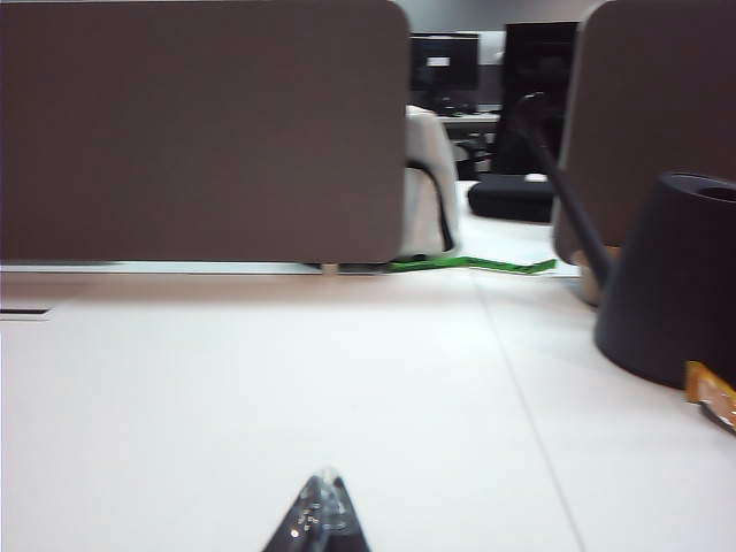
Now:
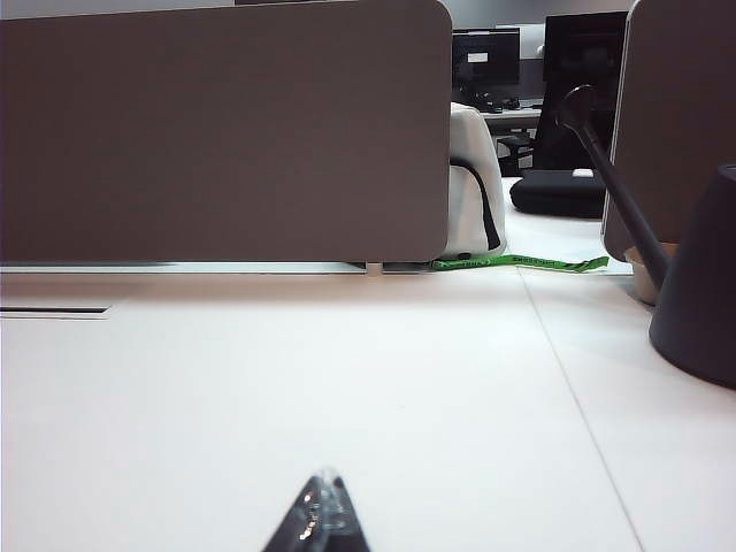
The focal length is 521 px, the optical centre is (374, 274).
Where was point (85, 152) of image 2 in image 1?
[27, 145]
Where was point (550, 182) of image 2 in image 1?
[504, 186]
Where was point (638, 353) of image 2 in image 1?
[583, 353]
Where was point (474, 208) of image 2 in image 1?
[429, 210]
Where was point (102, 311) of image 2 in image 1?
[43, 312]
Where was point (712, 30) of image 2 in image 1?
[656, 42]
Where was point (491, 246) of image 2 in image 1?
[446, 248]
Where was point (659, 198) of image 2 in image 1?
[605, 203]
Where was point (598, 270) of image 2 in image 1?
[546, 273]
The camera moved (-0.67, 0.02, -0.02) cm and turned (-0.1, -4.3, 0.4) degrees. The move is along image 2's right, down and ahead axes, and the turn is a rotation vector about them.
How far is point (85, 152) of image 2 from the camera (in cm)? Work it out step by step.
Same point in image 1: (27, 145)
Lens distortion: small
With the camera's turn undone = (27, 145) rotated by (0.1, 4.3, -0.4) degrees = (80, 152)
Parallax in x = 80 - 85 = -5 px, too small to triangulate
Estimated depth ≈ 69.1 cm
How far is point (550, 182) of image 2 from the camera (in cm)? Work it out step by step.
Same point in image 1: (504, 186)
Lens distortion: small
With the camera's turn undone = (504, 186) rotated by (0.1, 4.3, -0.4) degrees = (546, 182)
Parallax in x = 546 - 550 = -4 px, too small to triangulate
Estimated depth ≈ 106.6 cm
